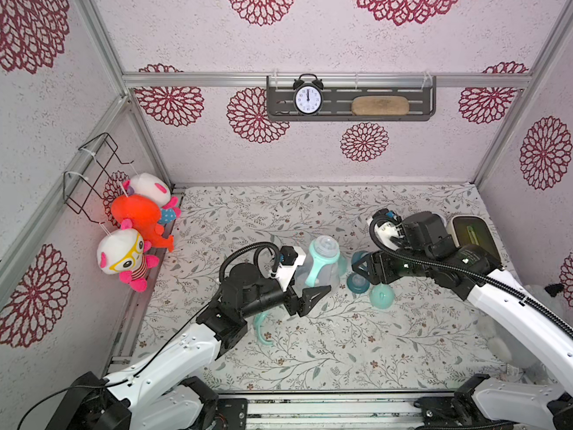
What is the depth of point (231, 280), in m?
0.598
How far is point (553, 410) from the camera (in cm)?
47.4
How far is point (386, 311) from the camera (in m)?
0.921
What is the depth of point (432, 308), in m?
0.932
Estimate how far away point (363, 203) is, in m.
1.186
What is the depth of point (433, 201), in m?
1.192
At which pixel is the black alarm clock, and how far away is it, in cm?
(308, 95), 91.2 cm
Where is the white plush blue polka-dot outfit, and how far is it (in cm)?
(149, 186), 95.5 cm
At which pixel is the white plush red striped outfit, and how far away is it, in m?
(123, 250), 0.823 m
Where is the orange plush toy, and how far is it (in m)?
(142, 210), 0.908 m
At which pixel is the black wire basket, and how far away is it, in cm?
(85, 187), 77.1 cm
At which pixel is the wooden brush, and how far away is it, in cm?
(361, 105), 92.2 cm
